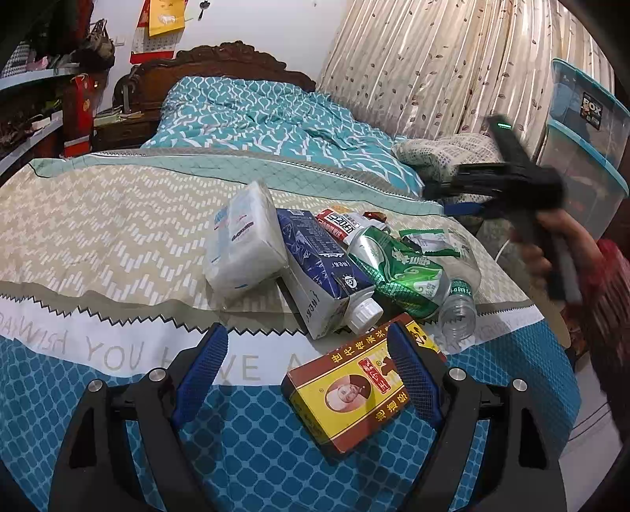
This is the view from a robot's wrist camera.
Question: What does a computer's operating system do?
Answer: It manages the computer's hardware and lets other programs run on it.

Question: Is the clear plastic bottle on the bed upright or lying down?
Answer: Lying down

Question: 0.3 meters — is the yellow box at <354, 390> closer than that to the camera? Yes or no?
Answer: Yes

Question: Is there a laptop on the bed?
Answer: No, there is no laptop on the bed.

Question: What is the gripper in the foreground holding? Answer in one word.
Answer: Nothing

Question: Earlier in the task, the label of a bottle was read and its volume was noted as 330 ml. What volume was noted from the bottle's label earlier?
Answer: 330 ml

